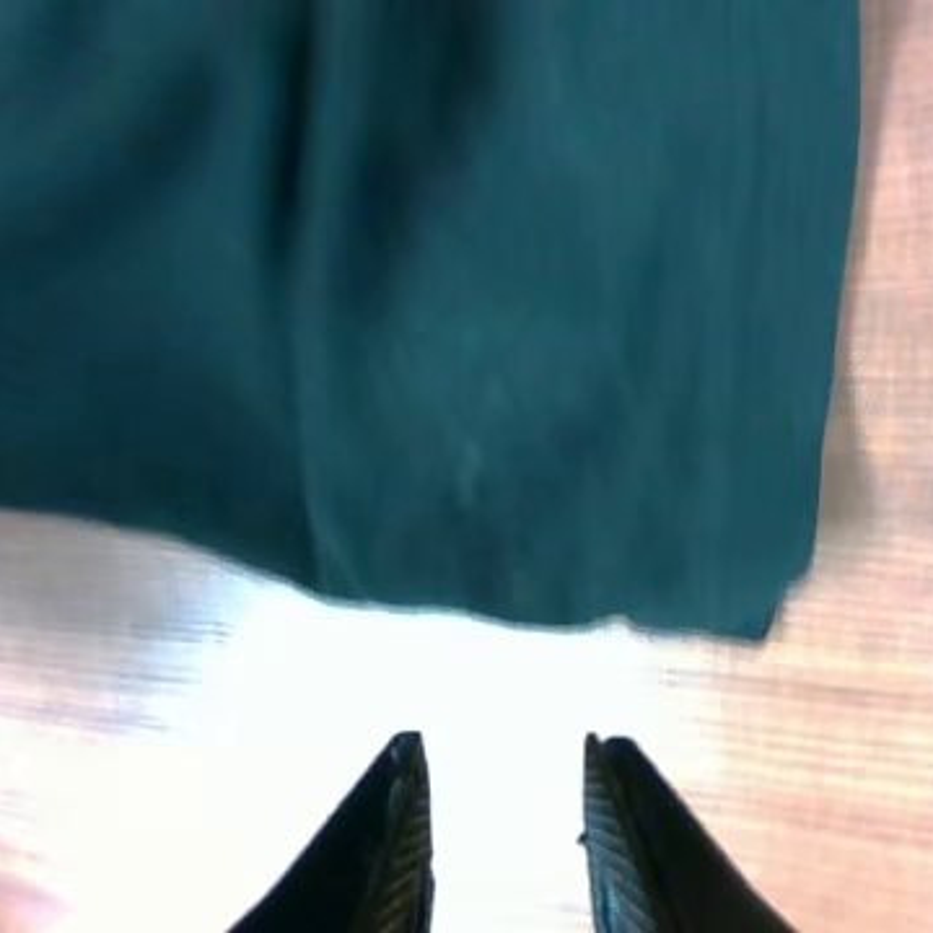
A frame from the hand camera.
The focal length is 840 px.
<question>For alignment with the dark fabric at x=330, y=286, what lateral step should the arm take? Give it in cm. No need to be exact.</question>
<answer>From here, 4 centimeters to the left.</answer>
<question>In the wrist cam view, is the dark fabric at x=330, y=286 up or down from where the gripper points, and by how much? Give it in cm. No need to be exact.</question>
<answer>The dark fabric at x=330, y=286 is 3 centimeters up.</answer>
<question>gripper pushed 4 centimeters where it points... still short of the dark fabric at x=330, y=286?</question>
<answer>Yes.</answer>
